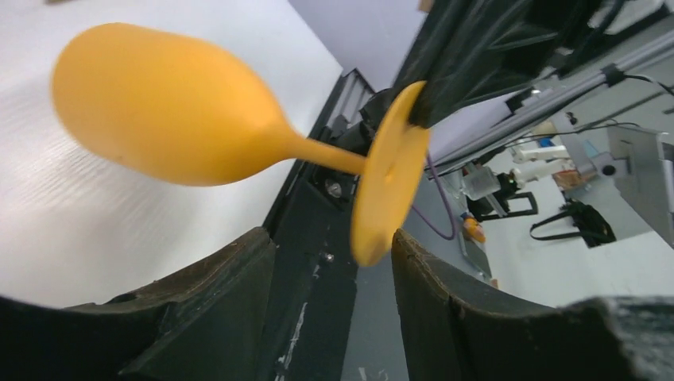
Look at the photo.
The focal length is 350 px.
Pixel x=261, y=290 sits 130 millimeters from the camera.
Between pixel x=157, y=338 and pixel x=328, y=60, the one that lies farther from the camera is pixel x=328, y=60.
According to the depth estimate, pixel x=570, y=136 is 710 millimeters from the camera.
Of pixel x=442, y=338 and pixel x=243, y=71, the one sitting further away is pixel x=243, y=71.
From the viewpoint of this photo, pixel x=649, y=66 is 602 millimeters away.
